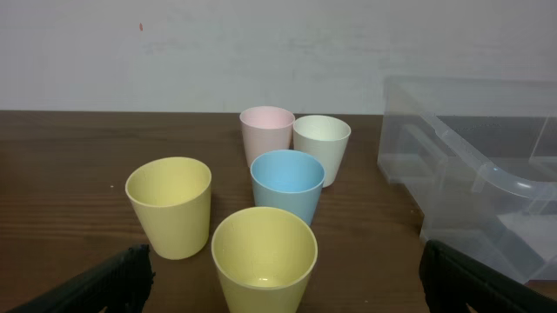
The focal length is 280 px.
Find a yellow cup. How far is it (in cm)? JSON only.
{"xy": [169, 183], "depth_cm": 29.3}
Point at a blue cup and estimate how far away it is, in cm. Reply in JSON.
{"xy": [287, 170], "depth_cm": 32.1}
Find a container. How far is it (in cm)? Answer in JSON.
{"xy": [476, 199], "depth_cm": 24.6}
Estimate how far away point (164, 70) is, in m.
0.545
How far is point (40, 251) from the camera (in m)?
0.290
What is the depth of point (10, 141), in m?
0.472
